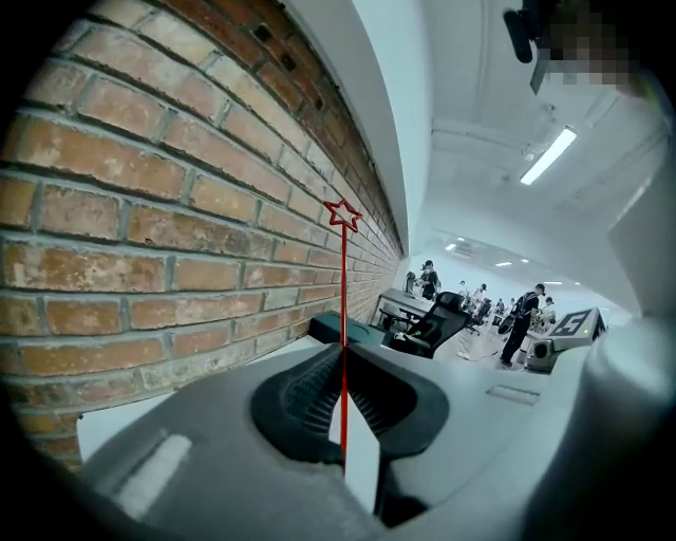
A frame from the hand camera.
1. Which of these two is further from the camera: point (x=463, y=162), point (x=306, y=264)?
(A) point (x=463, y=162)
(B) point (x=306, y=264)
(A) point (x=463, y=162)
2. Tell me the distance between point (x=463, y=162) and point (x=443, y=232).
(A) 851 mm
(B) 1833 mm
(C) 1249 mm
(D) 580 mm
(C) 1249 mm
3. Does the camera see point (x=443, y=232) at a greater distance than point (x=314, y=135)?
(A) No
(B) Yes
(B) Yes
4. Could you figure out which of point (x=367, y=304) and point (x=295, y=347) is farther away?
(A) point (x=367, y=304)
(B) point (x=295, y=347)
(A) point (x=367, y=304)
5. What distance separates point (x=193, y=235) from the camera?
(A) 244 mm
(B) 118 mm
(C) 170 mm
(C) 170 mm
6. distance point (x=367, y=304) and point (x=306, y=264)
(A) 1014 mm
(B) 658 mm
(A) 1014 mm
